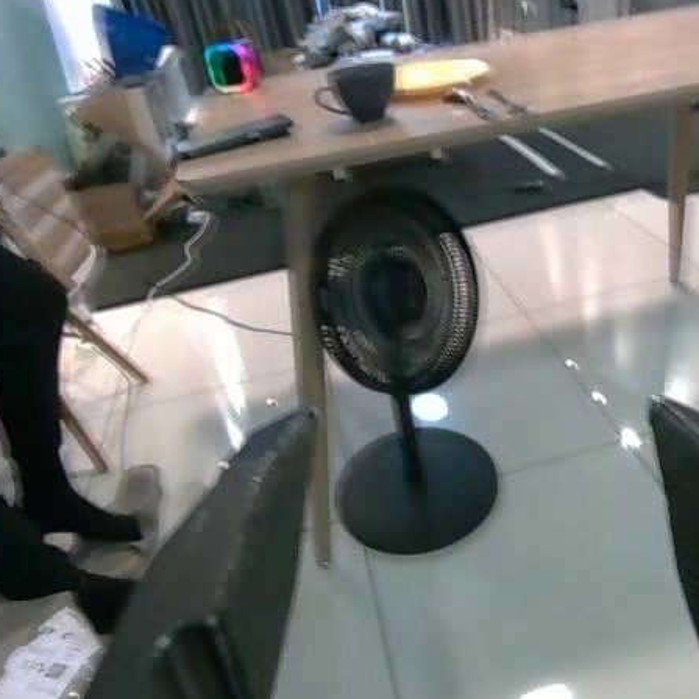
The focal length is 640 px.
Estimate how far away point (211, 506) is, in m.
0.081
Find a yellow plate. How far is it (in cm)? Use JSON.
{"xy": [442, 75], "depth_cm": 97.4}
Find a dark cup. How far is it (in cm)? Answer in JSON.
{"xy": [362, 89], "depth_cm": 81.6}
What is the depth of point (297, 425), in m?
0.102
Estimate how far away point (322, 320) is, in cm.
92.9
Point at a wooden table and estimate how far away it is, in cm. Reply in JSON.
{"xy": [584, 80], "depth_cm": 92.8}
